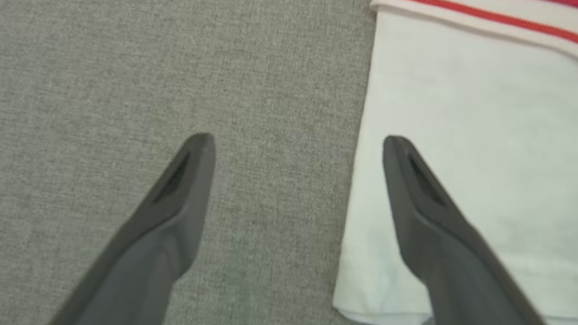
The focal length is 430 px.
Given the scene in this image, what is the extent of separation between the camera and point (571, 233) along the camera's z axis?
148 mm

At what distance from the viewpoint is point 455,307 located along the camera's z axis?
0.072 meters

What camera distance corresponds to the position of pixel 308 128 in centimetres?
16.7

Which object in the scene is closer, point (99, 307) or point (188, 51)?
point (99, 307)

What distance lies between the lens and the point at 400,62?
0.172m

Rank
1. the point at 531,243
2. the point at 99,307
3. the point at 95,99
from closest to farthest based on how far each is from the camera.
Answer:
1. the point at 99,307
2. the point at 531,243
3. the point at 95,99

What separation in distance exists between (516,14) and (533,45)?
1.4cm

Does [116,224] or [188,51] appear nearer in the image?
[116,224]

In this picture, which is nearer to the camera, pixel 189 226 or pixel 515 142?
pixel 189 226

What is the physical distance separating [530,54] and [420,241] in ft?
0.396

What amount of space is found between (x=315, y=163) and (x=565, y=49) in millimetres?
105

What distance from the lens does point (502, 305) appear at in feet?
0.220

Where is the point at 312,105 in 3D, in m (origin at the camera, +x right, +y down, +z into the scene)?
(0.009, -0.023, 0.170)

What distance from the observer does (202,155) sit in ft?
0.313

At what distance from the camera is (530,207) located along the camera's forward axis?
151 mm

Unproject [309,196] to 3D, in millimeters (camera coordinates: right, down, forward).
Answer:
(7, 12, 160)

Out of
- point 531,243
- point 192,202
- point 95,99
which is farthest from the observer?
point 95,99

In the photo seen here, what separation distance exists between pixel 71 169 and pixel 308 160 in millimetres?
91

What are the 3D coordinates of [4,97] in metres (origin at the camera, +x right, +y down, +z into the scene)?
(-0.117, -0.027, 0.170)

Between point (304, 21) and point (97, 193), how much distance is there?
110 millimetres

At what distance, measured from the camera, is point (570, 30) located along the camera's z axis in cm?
15.8

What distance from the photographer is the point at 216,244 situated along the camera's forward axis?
0.511ft

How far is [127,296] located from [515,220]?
0.132 metres
